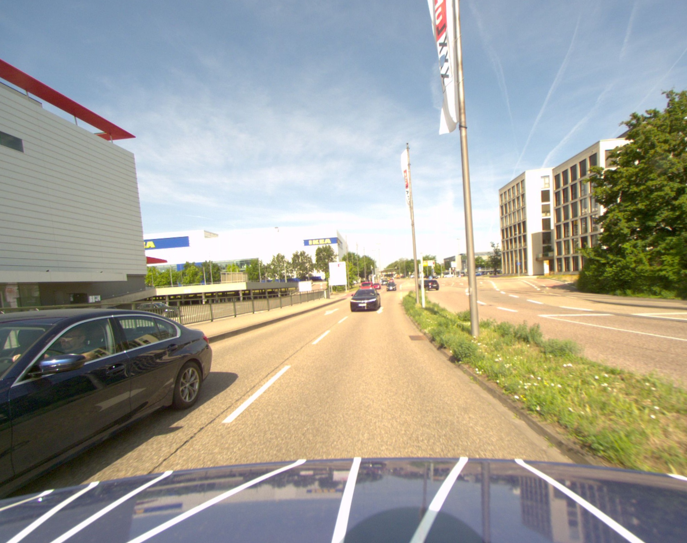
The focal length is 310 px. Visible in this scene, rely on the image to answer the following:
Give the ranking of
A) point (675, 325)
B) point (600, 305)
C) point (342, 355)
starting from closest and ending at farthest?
point (342, 355) < point (675, 325) < point (600, 305)

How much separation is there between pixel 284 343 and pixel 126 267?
55.2 m

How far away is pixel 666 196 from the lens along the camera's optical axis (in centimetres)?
2041

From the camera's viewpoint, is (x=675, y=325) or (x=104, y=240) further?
(x=104, y=240)

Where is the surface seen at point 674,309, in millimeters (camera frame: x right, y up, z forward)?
(16152, -1877, 14417)

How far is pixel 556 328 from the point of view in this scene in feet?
32.6

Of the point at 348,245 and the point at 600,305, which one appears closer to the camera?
the point at 600,305

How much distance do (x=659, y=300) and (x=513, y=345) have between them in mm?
19794

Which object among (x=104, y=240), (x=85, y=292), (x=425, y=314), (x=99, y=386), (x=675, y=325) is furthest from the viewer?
(x=104, y=240)

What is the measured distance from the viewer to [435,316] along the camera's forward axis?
14391 mm

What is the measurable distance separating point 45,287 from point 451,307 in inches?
1970

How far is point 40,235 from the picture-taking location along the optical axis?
4183 cm

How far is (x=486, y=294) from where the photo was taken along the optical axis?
31.1m

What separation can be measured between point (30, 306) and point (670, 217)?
62.8 metres

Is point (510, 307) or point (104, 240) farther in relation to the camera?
point (104, 240)

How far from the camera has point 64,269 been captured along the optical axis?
44.0 meters

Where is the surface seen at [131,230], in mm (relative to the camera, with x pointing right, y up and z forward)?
(-35914, 6652, 56460)

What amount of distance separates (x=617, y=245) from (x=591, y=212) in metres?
41.3

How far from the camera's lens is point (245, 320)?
56.1 feet

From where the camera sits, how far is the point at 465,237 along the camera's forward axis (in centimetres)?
787

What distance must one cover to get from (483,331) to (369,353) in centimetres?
346

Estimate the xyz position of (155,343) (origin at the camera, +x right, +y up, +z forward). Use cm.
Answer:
(-266, -104, 454)

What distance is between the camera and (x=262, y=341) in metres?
11.4
